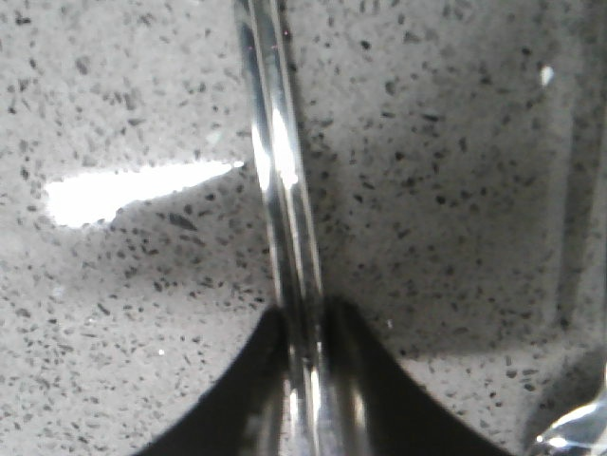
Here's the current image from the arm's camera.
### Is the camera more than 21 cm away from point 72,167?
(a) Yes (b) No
b

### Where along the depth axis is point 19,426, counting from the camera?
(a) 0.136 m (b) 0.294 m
a

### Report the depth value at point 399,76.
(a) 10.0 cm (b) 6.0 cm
a

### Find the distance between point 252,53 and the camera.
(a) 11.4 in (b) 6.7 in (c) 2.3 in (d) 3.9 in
d

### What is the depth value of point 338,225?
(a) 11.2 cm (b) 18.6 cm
a

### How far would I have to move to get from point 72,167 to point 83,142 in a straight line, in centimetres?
0.7 cm

